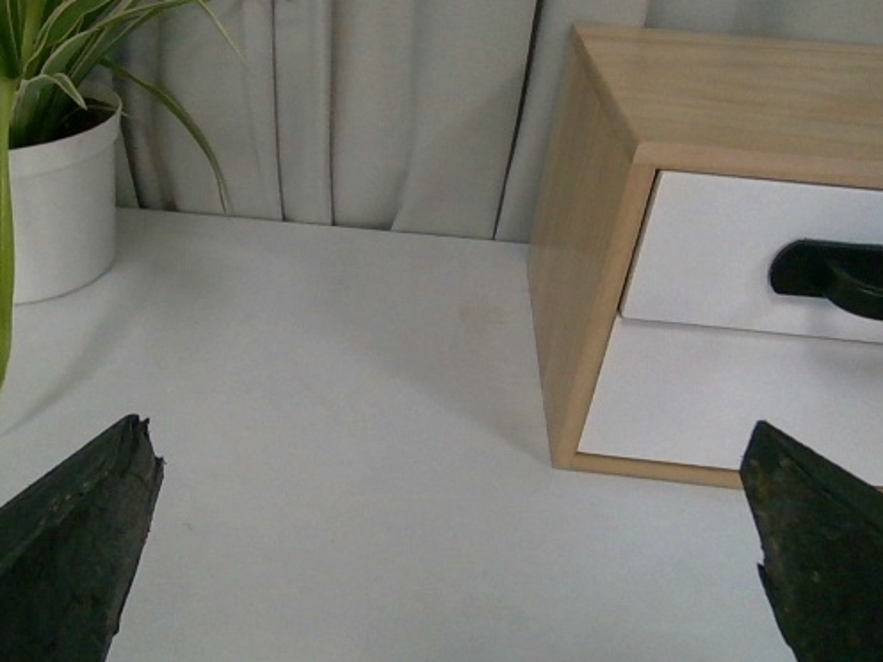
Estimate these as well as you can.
**Question:** In the direction the gripper is pointing, how far off is the drawer @ (723, 248), in centimetres? Reply in plain English.
**Answer:** 23 cm more.

**Question:** Does the drawer @ (723, 248) appear on the right-hand side relative to the gripper?
**Answer:** yes

